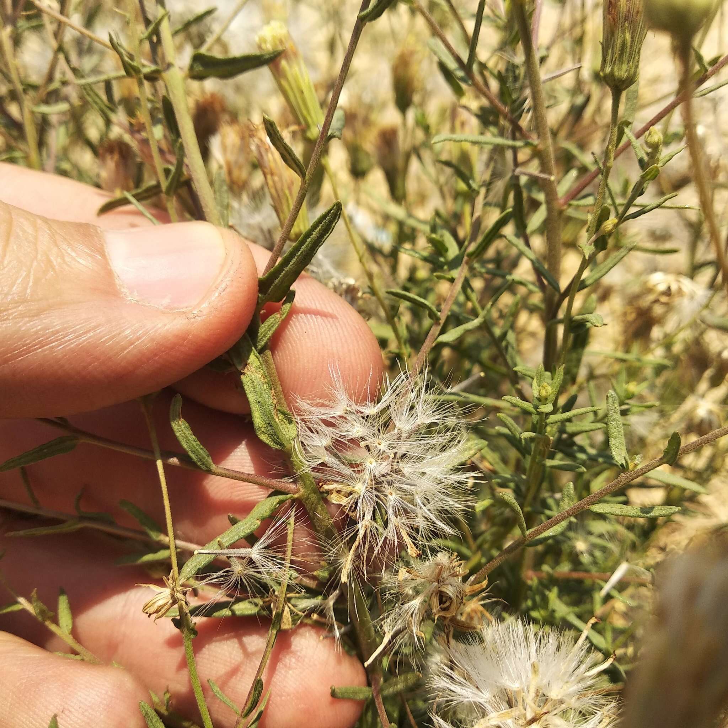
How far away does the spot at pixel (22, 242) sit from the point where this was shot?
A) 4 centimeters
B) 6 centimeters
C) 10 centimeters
C
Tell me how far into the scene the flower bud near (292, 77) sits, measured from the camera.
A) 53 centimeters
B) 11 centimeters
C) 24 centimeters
B
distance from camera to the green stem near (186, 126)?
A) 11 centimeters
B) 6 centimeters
A
